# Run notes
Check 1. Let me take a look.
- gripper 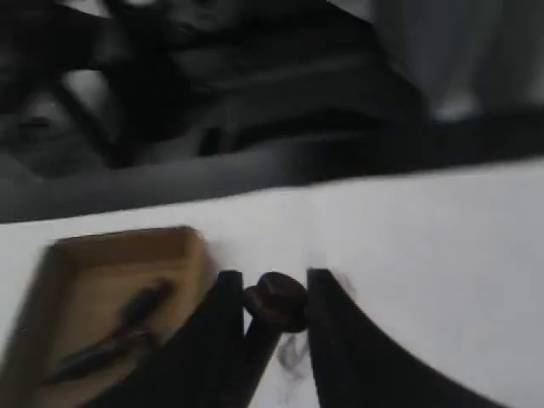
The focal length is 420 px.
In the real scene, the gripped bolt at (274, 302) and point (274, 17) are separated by 81.4 inches, point to point.
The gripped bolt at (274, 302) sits 4.8 inches from the camera.
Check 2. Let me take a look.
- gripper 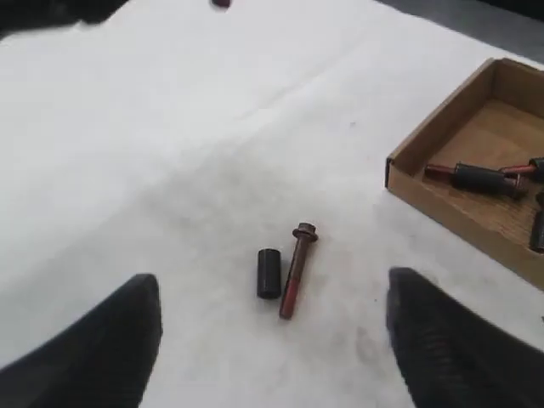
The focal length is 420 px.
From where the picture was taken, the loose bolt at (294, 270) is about 12.3 inches away.
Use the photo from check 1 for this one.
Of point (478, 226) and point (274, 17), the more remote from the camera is point (274, 17).
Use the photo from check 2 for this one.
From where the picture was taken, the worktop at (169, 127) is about 17.2 inches away.
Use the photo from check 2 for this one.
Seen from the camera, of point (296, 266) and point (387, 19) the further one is point (387, 19).
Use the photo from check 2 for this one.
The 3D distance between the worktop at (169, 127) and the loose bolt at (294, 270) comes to 8.5 inches.
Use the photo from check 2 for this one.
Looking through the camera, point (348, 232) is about 13.2 inches away.
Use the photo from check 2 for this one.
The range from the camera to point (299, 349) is 11.3 inches.
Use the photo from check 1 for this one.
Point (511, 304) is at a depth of 12.7 inches.
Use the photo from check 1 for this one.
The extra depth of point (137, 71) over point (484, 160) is 43.3 inches.
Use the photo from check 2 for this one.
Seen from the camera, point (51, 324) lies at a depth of 12.8 inches.
